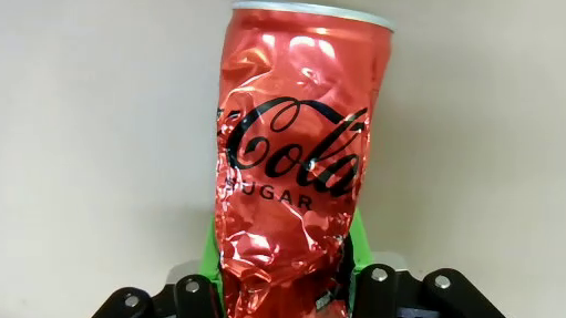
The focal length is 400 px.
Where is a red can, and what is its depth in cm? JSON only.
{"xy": [302, 65], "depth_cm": 10.3}
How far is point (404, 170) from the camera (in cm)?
15.5
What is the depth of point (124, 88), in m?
0.154
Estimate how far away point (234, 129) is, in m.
0.109
